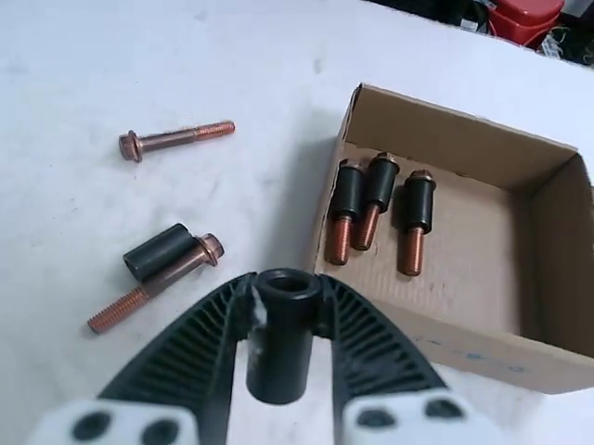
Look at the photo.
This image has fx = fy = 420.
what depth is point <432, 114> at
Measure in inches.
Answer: 10.6 inches
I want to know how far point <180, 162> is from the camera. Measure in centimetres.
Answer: 26.7 centimetres
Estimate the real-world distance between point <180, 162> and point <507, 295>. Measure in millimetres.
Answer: 219 millimetres
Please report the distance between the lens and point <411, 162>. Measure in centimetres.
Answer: 29.9 centimetres
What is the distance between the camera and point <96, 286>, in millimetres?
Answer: 215 millimetres
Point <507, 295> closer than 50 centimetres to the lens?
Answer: Yep
